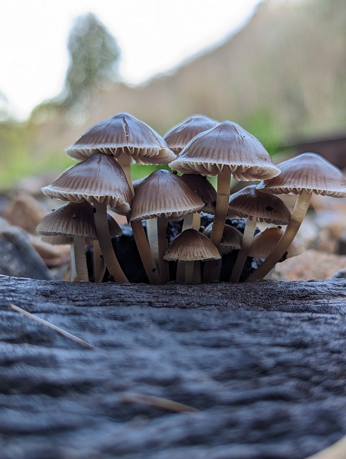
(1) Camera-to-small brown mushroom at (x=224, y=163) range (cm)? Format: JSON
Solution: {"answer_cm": 14.1}
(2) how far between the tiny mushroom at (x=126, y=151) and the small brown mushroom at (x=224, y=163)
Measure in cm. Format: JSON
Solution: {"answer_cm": 3.2}
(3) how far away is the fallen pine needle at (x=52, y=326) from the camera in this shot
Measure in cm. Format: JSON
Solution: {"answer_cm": 12.1}
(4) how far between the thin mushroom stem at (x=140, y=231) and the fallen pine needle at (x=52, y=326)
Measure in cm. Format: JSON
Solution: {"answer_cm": 4.5}
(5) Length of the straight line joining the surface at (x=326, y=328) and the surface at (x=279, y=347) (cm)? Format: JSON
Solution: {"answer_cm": 1.4}
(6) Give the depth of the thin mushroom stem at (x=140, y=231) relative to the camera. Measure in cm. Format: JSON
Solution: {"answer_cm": 15.6}
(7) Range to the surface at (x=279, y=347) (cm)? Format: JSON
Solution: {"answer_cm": 12.0}
